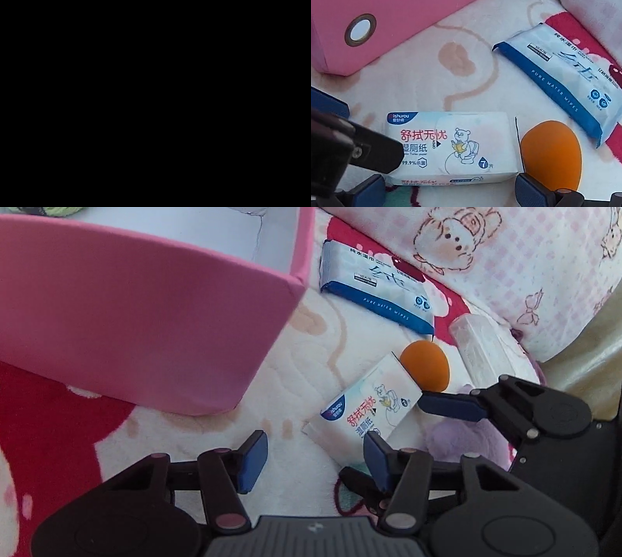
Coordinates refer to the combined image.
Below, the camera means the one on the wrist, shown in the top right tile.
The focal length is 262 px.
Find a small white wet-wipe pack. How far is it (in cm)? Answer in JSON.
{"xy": [449, 147], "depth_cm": 15.1}
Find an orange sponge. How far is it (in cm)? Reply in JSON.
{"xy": [553, 152], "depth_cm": 15.0}
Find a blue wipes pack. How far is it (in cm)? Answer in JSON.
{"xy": [562, 80], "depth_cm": 19.5}
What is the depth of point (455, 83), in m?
0.197
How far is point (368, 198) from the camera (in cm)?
10.9
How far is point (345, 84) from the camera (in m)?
0.182
